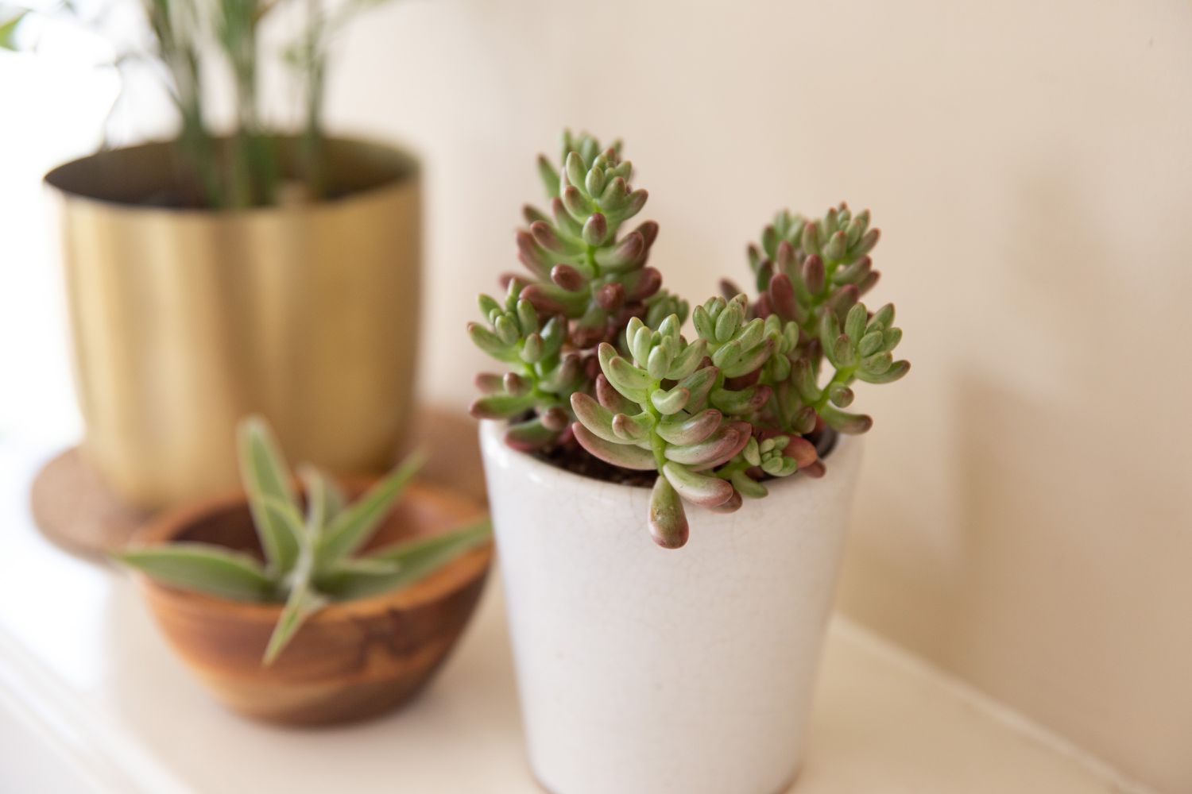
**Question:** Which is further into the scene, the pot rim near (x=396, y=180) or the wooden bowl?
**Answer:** The farther one is the pot rim.

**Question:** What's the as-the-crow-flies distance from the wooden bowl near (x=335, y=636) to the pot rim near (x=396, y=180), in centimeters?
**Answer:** About 19.9 centimeters apart.

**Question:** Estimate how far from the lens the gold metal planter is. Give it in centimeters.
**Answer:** The gold metal planter sits about 60.4 centimeters away.

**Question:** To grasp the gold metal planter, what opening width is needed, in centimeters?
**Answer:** roughly 11.7 centimeters

